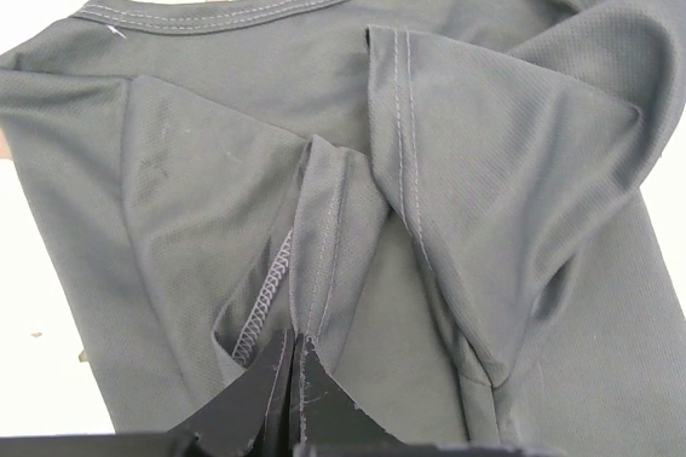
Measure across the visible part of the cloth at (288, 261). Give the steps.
Physical span ~ 26.3 cm
Edge pixels: (53, 261), (661, 261)
Span in pixels = 661 - 53 = 608 px
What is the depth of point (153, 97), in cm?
19.8
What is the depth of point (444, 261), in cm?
18.2
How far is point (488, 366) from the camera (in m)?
0.189
